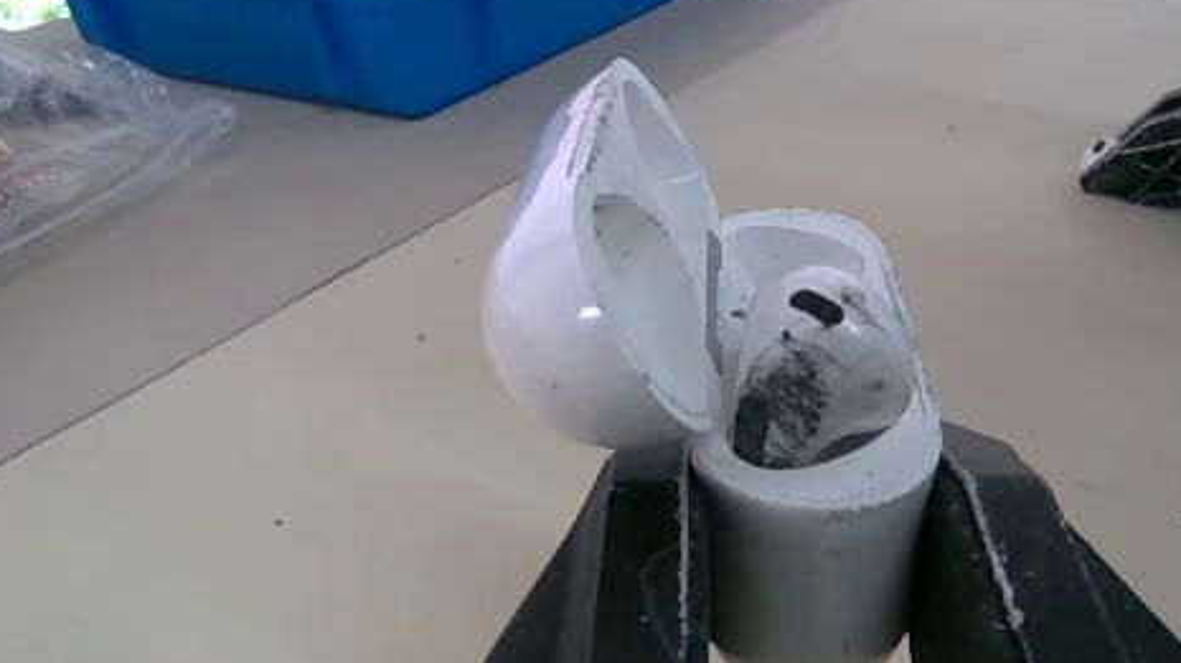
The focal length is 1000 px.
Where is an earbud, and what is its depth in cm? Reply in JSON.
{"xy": [824, 382], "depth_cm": 7.5}
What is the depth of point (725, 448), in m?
0.076
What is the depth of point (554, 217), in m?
0.070
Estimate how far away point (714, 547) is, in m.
0.078
